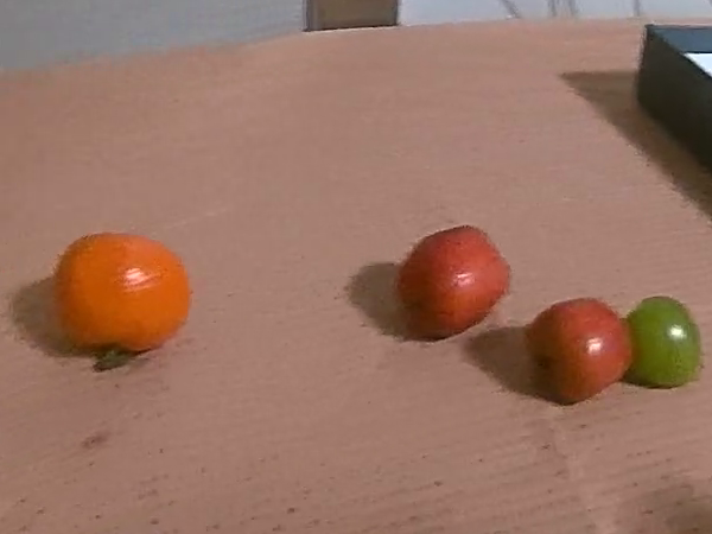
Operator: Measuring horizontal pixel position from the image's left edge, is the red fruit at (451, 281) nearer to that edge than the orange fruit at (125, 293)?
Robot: No
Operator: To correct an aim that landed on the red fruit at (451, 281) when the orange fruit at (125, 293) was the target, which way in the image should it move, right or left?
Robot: Left
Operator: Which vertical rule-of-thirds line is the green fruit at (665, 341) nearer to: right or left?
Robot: Right
